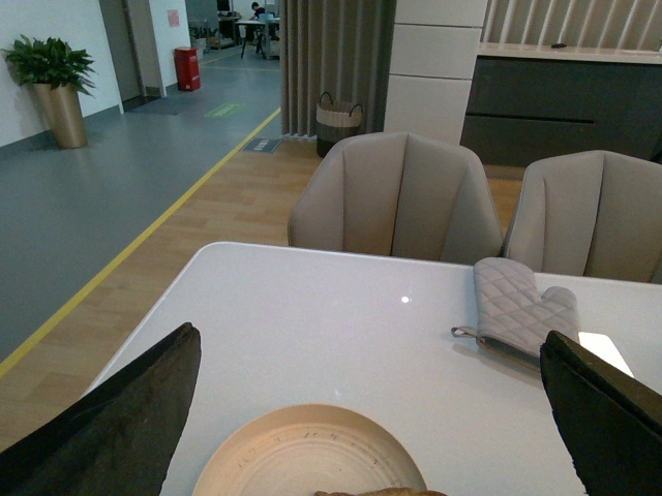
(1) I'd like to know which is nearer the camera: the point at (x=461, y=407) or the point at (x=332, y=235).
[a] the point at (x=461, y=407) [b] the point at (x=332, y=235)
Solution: [a]
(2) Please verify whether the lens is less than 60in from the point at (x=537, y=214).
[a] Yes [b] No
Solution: [a]
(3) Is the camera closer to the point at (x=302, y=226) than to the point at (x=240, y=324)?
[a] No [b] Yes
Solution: [a]
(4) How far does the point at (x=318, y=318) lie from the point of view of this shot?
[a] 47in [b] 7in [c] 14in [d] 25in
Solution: [d]
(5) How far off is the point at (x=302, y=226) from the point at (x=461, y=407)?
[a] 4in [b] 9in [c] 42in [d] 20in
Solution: [d]
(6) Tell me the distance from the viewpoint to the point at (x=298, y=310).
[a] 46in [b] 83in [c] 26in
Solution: [c]
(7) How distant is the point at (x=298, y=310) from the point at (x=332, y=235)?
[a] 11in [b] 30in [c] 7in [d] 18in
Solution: [a]
